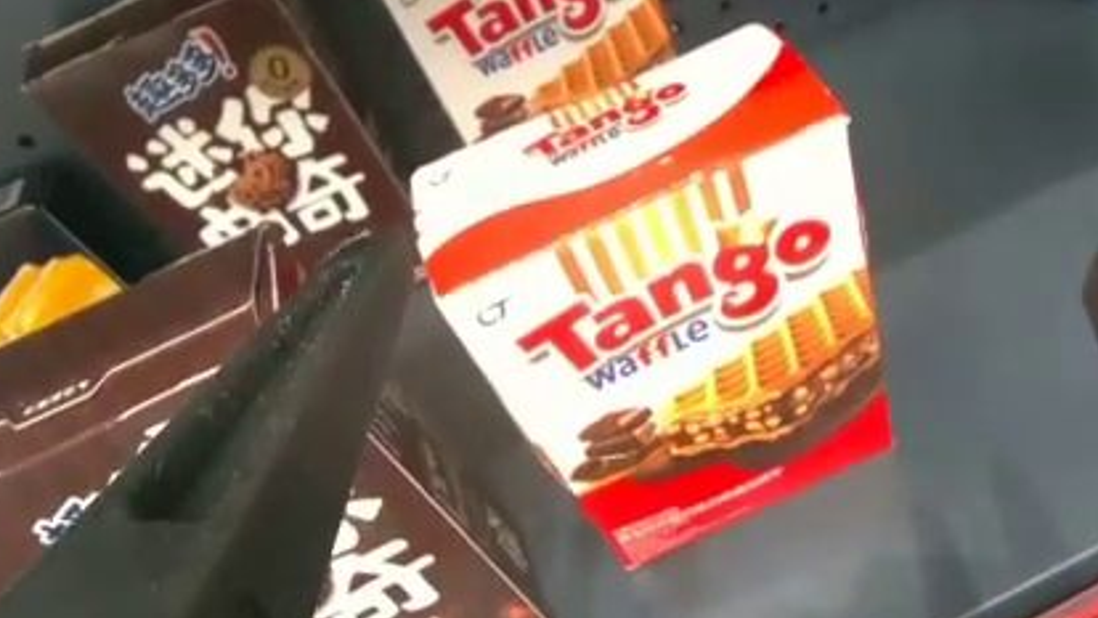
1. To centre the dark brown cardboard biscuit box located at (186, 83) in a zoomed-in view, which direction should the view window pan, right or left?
left
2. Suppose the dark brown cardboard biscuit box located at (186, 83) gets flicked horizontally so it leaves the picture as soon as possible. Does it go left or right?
left
